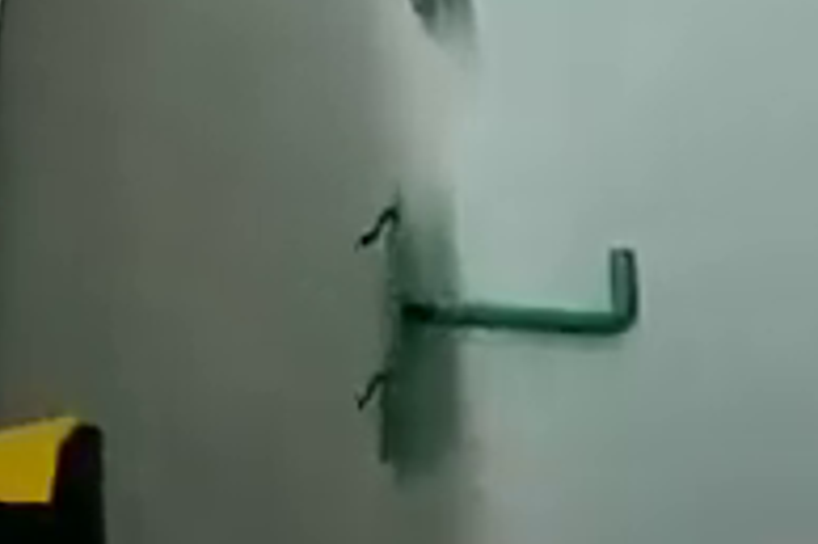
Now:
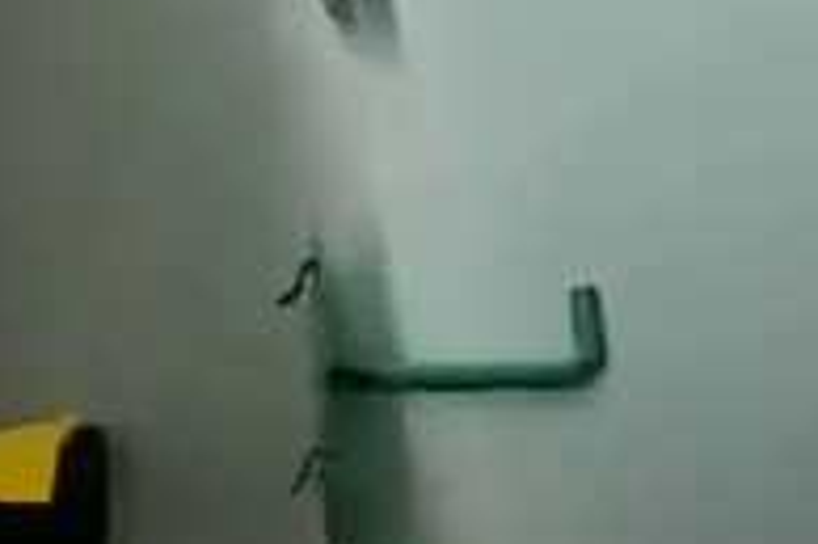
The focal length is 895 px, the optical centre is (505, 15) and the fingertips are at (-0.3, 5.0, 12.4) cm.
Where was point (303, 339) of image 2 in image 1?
[377, 276]
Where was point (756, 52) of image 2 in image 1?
[786, 66]
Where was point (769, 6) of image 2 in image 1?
[799, 26]
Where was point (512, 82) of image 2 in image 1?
[571, 76]
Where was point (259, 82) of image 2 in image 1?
[350, 68]
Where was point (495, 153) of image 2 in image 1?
[553, 134]
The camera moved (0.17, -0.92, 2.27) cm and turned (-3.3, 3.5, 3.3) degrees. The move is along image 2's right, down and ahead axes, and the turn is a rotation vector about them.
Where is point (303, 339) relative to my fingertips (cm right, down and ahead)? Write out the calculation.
Same point in image 1: (377, 276)
Lens distortion: too large to triangulate
Estimated depth: about 12.5 cm
Right of the camera: about -3.0 cm
Down from the camera: about 4.8 cm
From the fingertips = (right, down, depth) - fingertips = (-3.0, 4.8, 12.5) - (-0.3, 5.0, 12.4) = (-2.7, -0.2, 0.1) cm
Would the fingertips close on that exact spot? maybe
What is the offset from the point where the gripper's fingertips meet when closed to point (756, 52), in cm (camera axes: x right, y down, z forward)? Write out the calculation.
Same point in image 1: (786, 66)
Lens distortion: small
Without the rotation = (786, 66) rotated by (3.3, -3.5, -3.3) degrees = (728, 0)
Shift in y = 0 - 52 = -52 px
Pixels from centre = 0 - 15 = -15 px
Depth = (focal length * move down - pixels from centre * move ahead) / shift = (895 * (-0.92) - (-15) * 2.27) / (-52) = (-823.4 - (-34.05)) / (-52) = -789.35 / (-52) = 15.2 cm
Right of the camera: about 4.4 cm
Down from the camera: about 0.7 cm
From the fingertips = (right, down, depth) - fingertips = (4.4, 0.7, 15.2) - (-0.3, 5.0, 12.4) = (4.7, -4.3, 2.8) cm
Would the fingertips close on that exact spot? no
